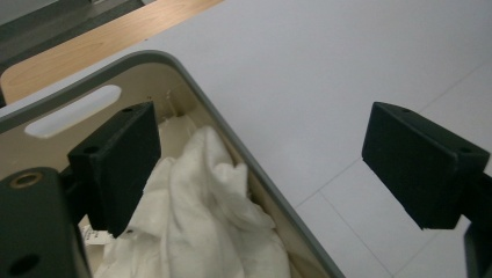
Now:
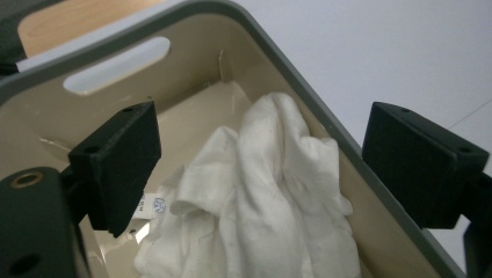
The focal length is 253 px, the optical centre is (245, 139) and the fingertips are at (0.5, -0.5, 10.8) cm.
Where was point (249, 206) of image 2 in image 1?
[175, 226]
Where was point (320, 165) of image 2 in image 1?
[229, 187]
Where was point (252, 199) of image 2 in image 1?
[176, 220]
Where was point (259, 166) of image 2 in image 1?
[185, 190]
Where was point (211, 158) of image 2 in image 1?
[156, 185]
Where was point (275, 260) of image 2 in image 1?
[192, 271]
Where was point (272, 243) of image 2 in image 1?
[189, 257]
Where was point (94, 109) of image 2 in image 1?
[56, 149]
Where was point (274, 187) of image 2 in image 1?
[199, 208]
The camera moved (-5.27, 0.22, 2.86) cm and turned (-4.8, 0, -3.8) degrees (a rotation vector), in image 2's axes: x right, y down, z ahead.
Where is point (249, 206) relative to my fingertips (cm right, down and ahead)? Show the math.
Match in image 1: (175, 226)
Lens distortion: small
Corrected for the turn = (175, 226) rotated by (4.8, 0, 3.8) degrees = (172, 198)
Shift in x = 172 - 249 = -77 px
Pixels from centre = 172 - 245 = -73 px
Depth = (focal length * move right - pixels from centre * move ahead) / shift = (253 * (-5.27) - (-73) * 2.86) / (-77) = (-1333.31 - (-208.78)) / (-77) = -1124.53 / (-77) = 14.6 cm
Right of the camera = (x - centre x) * depth / focal length = (249 - 245) * 14.6 / 253 = 0.2 cm
Down from the camera = (y - centre y) * depth / focal length = (206 - 139) * 14.6 / 253 = 3.9 cm
Offset = (right, down, depth) - fingertips = (0.2, 3.9, 14.6) - (0.5, -0.5, 10.8) = (-0.3, 4.4, 3.8) cm
Between the fingers? no
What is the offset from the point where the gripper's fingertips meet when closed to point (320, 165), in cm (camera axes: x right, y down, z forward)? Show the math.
Match in image 1: (229, 187)
Lens distortion: small
Corrected for the turn = (229, 187) rotated by (4.8, 0, 3.8) degrees = (227, 164)
Shift in x = 227 - 320 = -93 px
Pixels from centre = 227 - 245 = -18 px
Depth = (focal length * move right - pixels from centre * move ahead) / shift = (253 * (-5.27) - (-18) * 2.86) / (-93) = (-1333.31 - (-51.48)) / (-93) = -1281.83 / (-93) = 13.8 cm
Right of the camera = (x - centre x) * depth / focal length = (320 - 245) * 13.8 / 253 = 4.1 cm
Down from the camera = (y - centre y) * depth / focal length = (165 - 139) * 13.8 / 253 = 1.4 cm
Offset = (right, down, depth) - fingertips = (4.1, 1.4, 13.8) - (0.5, -0.5, 10.8) = (3.6, 1.9, 3.0) cm
Between the fingers? no
